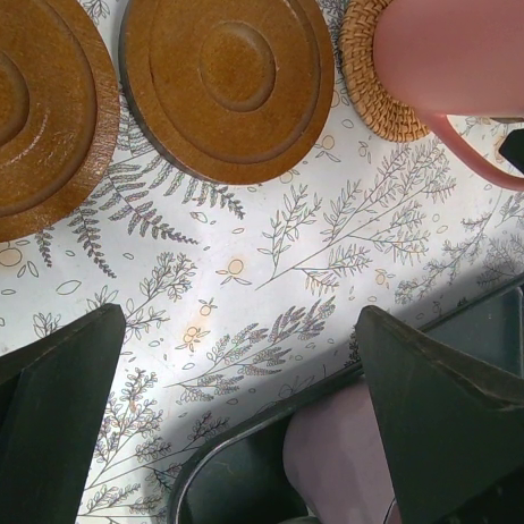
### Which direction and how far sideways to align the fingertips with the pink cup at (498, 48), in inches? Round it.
4 in right

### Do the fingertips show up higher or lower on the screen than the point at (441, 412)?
higher

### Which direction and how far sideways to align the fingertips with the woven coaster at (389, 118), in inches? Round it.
3 in right

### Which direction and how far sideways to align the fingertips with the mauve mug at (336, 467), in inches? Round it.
2 in right

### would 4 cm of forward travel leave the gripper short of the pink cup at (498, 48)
yep

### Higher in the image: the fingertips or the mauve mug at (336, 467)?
the fingertips

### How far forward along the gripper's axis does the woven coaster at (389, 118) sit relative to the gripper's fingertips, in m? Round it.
0.15 m

